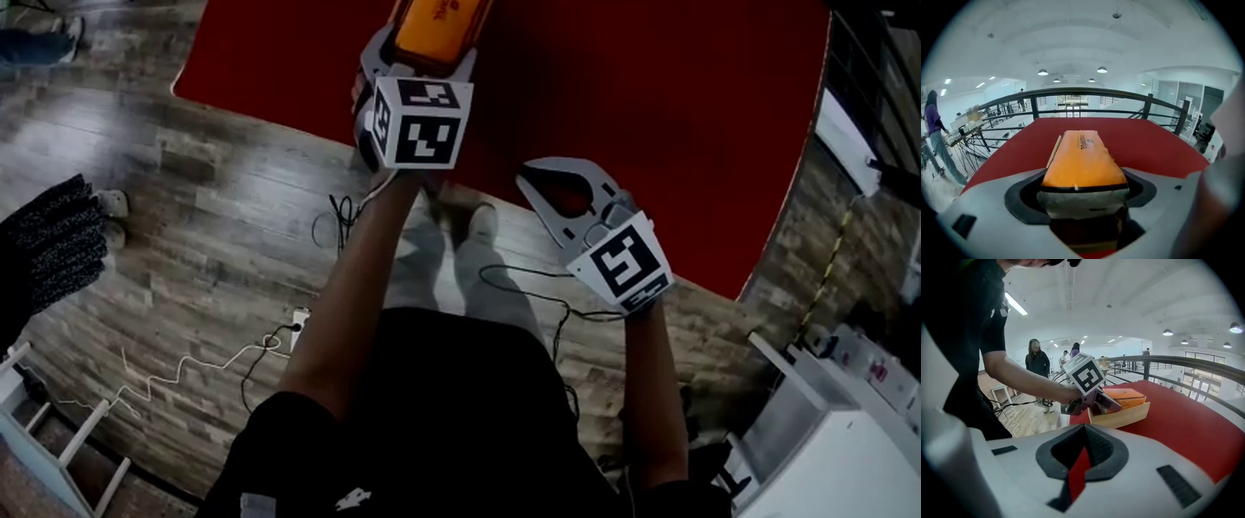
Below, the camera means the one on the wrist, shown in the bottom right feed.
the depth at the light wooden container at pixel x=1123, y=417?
Approx. 0.231 m.

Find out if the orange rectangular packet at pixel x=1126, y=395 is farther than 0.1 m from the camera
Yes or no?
Yes.

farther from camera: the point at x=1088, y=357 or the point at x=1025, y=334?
The point at x=1025, y=334.

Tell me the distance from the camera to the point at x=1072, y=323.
Approx. 2.962 m.

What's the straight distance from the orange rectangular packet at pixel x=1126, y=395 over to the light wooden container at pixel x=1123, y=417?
Approx. 0.077 m.

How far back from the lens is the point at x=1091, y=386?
Approx. 0.159 m.

